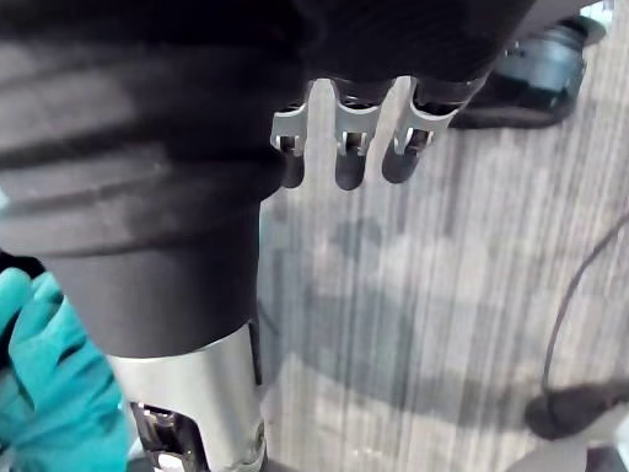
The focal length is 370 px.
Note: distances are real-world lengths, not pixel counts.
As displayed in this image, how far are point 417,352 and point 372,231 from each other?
0.21m

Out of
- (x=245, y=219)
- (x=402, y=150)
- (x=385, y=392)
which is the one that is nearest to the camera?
(x=245, y=219)

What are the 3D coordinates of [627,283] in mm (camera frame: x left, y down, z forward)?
(-392, 61, 490)

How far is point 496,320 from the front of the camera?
1.823ft

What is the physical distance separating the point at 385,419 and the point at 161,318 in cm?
68.2

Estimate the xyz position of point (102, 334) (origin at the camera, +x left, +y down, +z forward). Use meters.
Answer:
(0.037, 0.017, 0.061)

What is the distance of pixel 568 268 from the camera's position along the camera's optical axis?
51.4 cm

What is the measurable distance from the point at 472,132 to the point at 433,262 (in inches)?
7.50

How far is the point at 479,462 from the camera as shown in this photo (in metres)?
0.58

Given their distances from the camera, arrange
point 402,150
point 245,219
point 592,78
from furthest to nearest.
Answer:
point 592,78, point 402,150, point 245,219

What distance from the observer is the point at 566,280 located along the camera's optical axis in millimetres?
516

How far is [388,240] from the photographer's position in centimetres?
61.1

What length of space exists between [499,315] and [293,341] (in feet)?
1.19

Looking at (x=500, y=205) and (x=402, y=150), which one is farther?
(x=500, y=205)

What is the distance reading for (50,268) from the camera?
0.06 meters

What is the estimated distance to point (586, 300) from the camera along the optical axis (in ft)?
1.67

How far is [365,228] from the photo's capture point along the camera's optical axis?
2.052 ft

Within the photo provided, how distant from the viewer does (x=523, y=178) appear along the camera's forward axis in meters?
0.53

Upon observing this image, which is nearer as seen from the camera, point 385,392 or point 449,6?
point 449,6

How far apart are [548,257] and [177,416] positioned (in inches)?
22.36

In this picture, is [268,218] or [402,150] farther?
[268,218]

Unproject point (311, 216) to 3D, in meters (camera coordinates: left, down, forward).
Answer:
(0.006, -0.033, 0.667)

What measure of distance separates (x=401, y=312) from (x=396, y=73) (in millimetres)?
565
